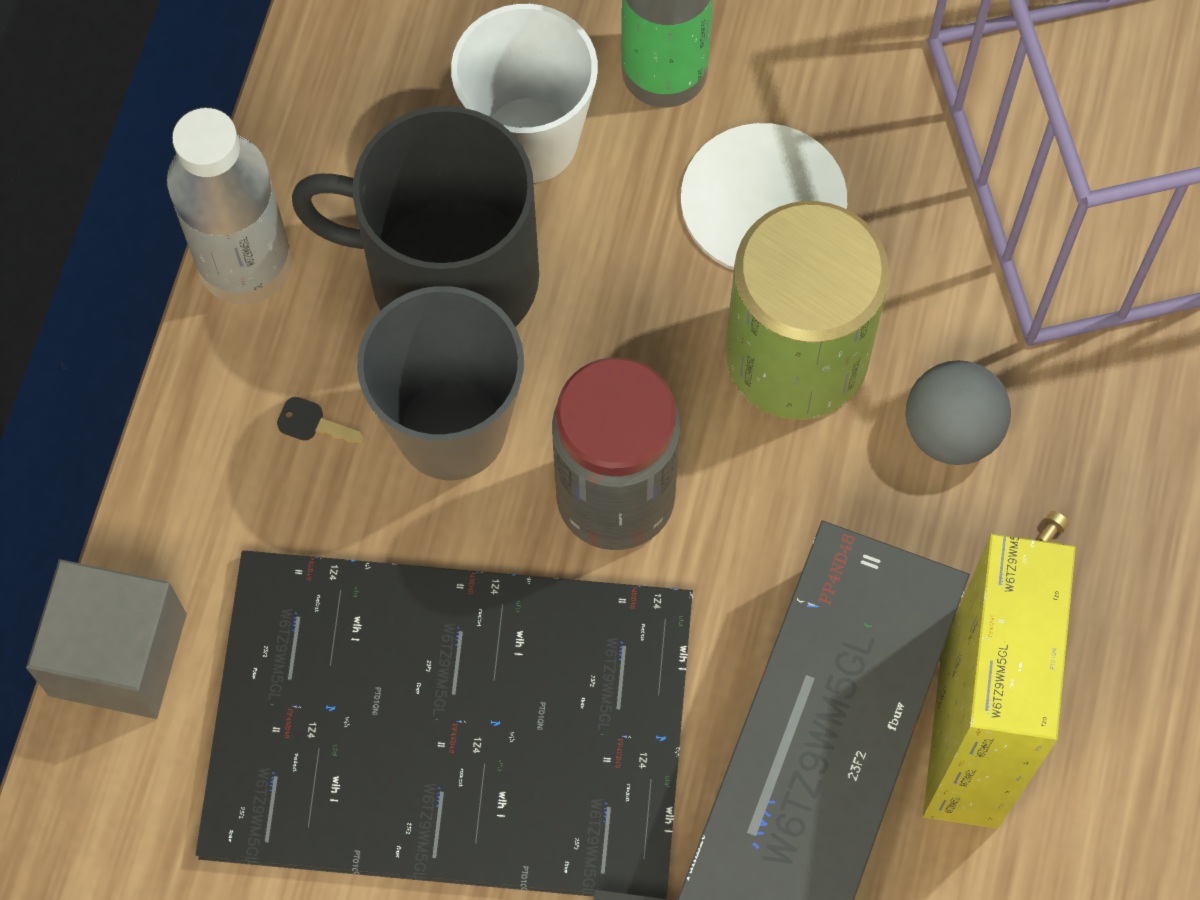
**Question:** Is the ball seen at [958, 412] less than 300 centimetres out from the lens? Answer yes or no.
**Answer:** Yes

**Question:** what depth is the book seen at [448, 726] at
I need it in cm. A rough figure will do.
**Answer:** 124 centimetres, roughly.

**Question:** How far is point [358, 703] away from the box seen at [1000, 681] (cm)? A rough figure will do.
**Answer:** Somewhere around 33 centimetres.

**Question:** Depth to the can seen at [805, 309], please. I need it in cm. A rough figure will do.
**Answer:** Roughly 120 centimetres.

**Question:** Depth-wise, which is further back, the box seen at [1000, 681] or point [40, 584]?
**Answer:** Farther: point [40, 584]

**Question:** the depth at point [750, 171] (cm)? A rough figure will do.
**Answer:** Maybe 135 centimetres.

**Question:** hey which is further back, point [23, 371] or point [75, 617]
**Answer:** Point [23, 371] is deeper.

